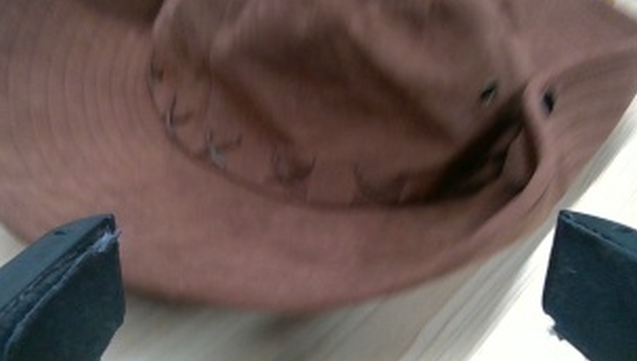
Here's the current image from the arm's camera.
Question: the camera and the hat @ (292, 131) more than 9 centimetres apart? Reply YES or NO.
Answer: YES

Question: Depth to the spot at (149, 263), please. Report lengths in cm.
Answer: 13.9 centimetres

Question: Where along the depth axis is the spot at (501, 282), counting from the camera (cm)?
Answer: 19.8 centimetres

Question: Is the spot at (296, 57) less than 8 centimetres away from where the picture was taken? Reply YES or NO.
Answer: NO

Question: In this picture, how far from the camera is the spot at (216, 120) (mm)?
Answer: 210 millimetres

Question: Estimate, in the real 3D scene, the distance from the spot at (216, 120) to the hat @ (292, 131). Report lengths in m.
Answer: 0.040 metres

